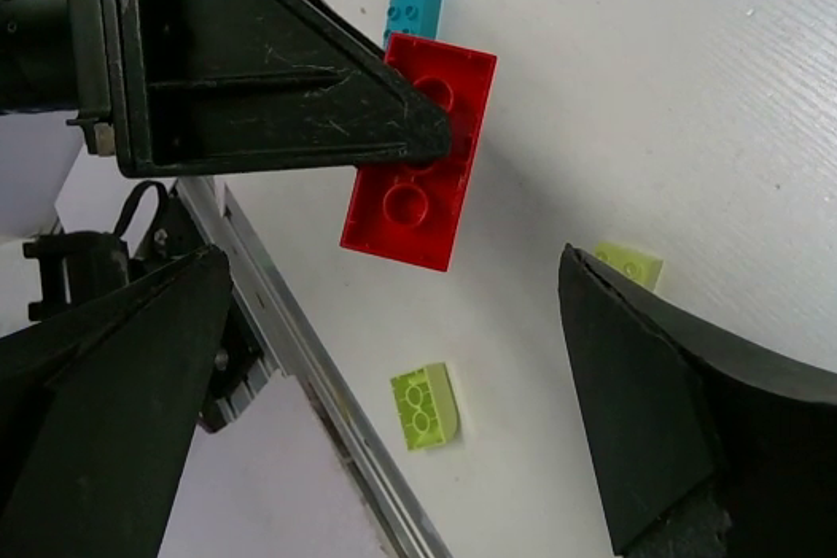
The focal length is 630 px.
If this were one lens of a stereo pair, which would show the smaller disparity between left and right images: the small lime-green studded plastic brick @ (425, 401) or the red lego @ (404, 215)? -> The small lime-green studded plastic brick.
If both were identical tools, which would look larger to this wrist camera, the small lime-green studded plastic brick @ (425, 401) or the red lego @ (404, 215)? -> The red lego.
